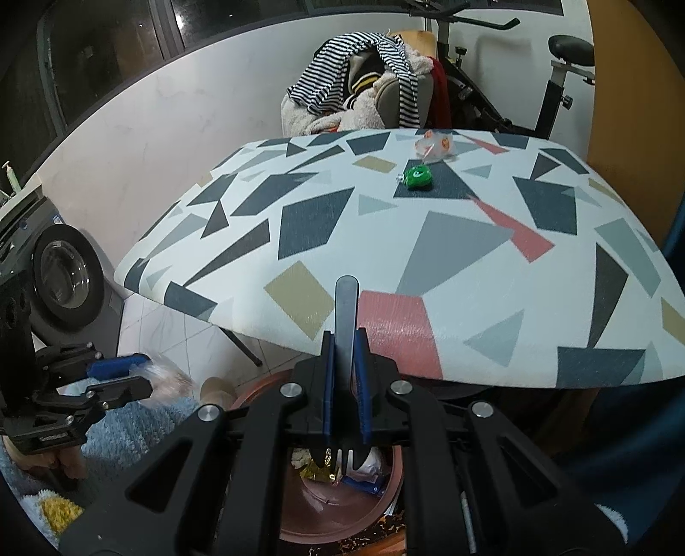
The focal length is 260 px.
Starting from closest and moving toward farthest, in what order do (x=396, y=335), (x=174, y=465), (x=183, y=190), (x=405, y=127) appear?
(x=174, y=465), (x=396, y=335), (x=405, y=127), (x=183, y=190)

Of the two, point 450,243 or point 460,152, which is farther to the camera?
point 460,152

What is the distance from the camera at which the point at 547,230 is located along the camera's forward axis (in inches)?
9.50

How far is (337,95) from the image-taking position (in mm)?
832

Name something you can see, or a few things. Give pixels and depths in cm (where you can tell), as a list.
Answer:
- grey fork (345, 317)
- crumpled wrapper (434, 146): 38.9 cm
- green candy (417, 178): 33.8 cm

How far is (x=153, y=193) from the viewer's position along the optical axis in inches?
39.61

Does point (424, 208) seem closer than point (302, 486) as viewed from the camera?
Yes

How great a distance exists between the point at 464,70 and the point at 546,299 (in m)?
1.494

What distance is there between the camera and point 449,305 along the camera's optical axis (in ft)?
0.691

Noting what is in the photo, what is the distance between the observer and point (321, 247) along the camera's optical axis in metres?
0.300

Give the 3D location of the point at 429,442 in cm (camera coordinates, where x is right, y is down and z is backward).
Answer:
(2.3, 4.4, -5.7)

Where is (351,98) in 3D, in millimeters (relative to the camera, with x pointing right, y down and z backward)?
(30, -624, -788)

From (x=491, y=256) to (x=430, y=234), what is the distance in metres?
0.073

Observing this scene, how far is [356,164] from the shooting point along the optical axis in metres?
0.451

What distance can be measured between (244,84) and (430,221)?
1.165 meters

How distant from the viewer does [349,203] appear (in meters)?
0.356

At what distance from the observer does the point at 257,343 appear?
0.824 meters

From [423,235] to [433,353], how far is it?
5.49 inches
